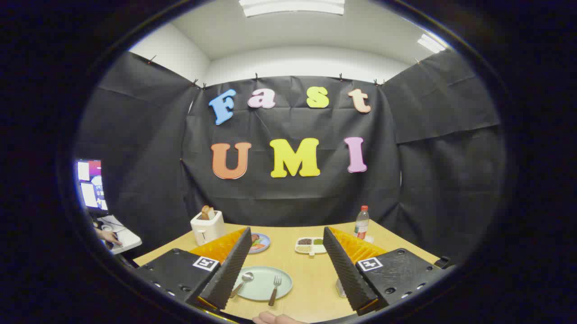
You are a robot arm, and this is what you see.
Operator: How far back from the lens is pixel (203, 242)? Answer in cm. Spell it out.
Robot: forty-four centimetres
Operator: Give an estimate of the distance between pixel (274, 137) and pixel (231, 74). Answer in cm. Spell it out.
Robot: ninety-three centimetres
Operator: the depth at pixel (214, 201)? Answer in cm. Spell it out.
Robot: ninety-three centimetres
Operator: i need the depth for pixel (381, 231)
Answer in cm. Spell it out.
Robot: fifty-nine centimetres
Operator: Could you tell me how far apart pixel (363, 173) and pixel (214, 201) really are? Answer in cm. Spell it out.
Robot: one hundred fourteen centimetres
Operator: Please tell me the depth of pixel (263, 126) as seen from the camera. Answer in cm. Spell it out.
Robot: one hundred one centimetres
